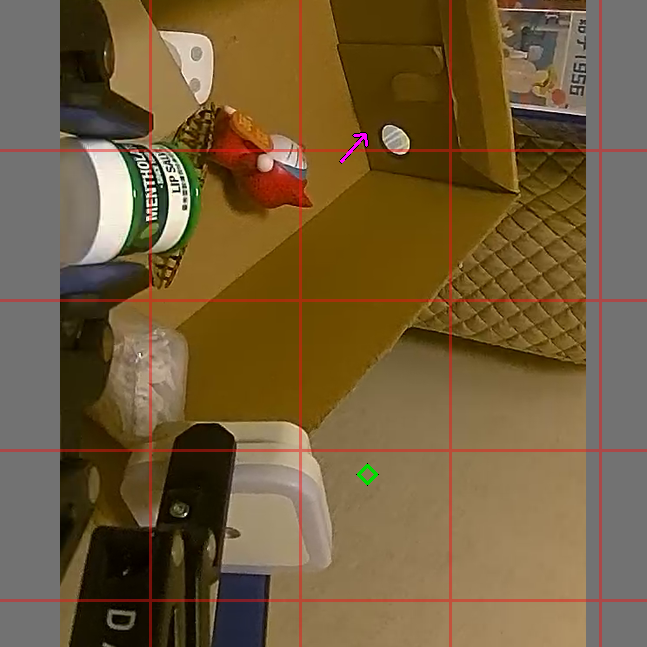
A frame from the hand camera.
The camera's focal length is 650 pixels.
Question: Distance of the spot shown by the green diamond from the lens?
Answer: Roughly 88.6 centimetres

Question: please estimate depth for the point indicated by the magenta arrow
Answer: Roughly 47.1 centimetres

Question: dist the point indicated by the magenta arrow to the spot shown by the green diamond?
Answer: Roughly 54.5 centimetres

